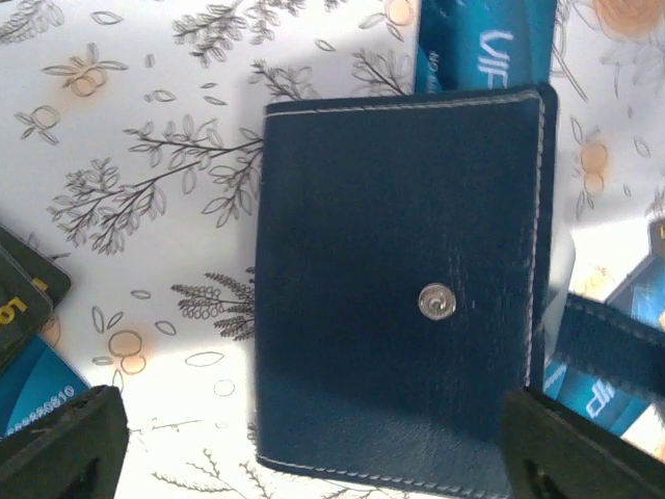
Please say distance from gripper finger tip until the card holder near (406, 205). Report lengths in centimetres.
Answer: ~5.3 centimeters
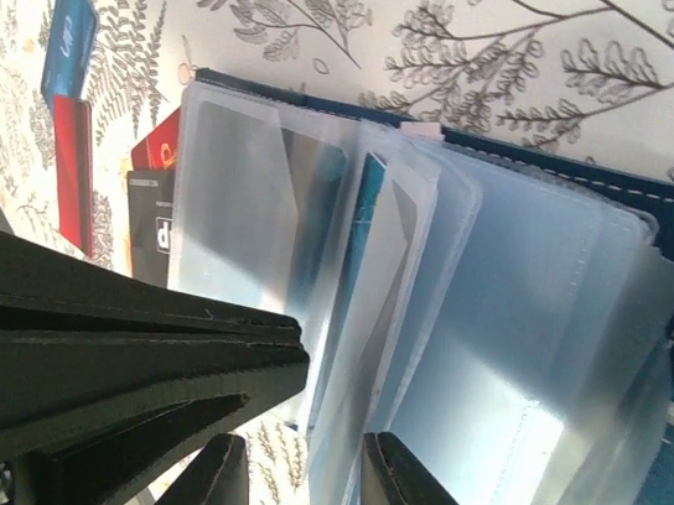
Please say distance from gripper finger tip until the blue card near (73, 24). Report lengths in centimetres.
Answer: ~26.7 centimeters
